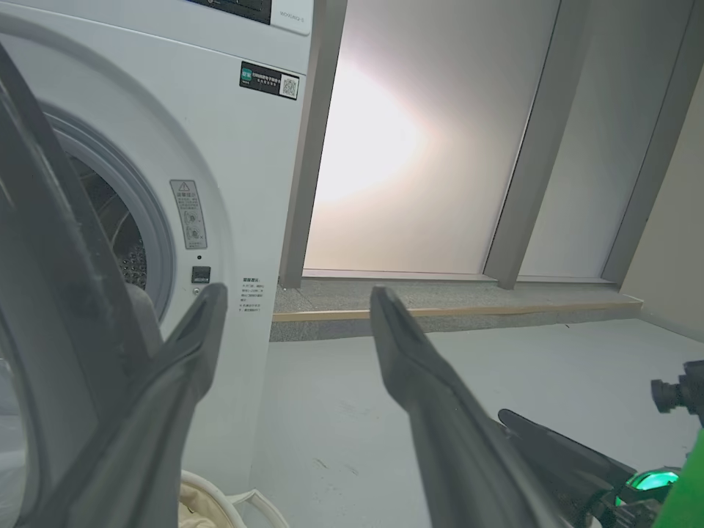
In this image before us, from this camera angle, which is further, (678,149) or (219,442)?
(678,149)

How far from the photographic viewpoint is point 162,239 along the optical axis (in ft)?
1.254

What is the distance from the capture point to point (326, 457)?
32.33 inches

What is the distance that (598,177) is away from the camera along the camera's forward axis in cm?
238.1

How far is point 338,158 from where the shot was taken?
153.6 cm

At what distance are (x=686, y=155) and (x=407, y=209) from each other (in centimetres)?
211.4

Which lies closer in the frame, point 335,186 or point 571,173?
point 335,186

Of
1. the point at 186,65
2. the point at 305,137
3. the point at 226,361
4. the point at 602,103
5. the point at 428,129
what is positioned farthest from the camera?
the point at 602,103

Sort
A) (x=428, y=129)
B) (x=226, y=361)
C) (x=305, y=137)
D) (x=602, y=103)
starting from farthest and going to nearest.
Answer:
(x=602, y=103), (x=428, y=129), (x=305, y=137), (x=226, y=361)

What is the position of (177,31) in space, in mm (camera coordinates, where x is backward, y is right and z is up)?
(-324, -169, 228)

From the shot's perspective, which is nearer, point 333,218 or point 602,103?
point 333,218

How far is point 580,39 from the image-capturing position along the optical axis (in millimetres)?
1808

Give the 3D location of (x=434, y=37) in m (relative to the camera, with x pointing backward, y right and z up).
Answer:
(-1.577, 0.361, 0.993)

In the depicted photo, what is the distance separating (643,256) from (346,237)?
228.4 cm

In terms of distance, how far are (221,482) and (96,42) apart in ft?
1.872

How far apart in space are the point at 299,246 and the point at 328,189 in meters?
0.298

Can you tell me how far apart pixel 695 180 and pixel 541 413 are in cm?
231.9

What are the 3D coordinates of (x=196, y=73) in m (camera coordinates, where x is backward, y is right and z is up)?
(-0.339, -0.155, 0.192)

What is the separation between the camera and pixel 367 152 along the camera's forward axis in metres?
1.593

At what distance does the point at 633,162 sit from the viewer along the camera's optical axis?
2501mm

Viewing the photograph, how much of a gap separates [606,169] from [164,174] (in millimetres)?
2759

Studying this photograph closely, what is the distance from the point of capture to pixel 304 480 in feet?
2.446

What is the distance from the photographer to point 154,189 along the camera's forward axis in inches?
14.31
